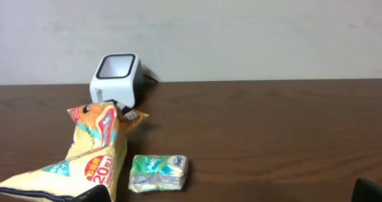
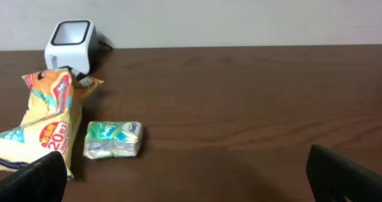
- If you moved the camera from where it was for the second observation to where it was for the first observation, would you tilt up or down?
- up
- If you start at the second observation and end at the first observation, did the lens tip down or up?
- up
